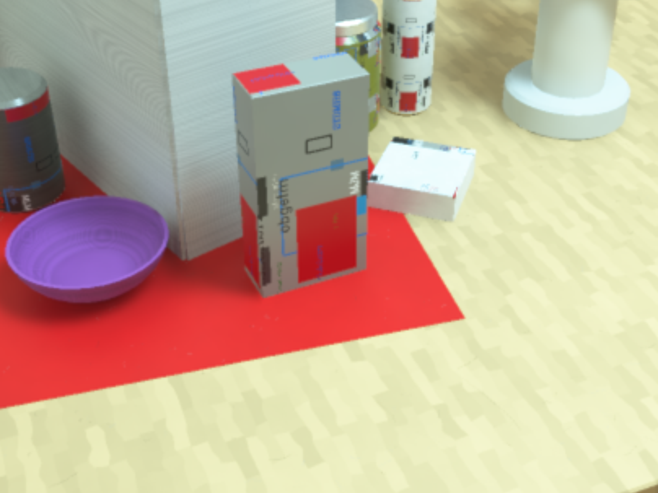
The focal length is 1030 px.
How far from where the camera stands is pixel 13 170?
2.910 ft

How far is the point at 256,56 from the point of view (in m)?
0.803

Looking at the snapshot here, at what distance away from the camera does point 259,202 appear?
76.4 centimetres

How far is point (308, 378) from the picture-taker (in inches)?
29.31

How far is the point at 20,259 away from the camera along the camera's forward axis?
0.822 metres

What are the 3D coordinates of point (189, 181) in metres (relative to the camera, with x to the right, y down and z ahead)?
(-0.110, -0.052, 0.820)

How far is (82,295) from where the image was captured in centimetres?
77.8

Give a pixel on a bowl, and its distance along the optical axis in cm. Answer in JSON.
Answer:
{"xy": [88, 248], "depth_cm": 86.6}

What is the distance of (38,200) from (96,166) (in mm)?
60

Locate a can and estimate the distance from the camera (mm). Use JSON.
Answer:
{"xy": [12, 139], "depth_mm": 870}

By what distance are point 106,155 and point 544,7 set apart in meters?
0.438

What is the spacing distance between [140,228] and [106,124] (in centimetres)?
9.6

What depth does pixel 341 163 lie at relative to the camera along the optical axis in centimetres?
77.6

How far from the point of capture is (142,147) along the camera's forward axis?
0.837m

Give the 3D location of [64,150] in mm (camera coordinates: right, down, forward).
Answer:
(-251, -92, 987)
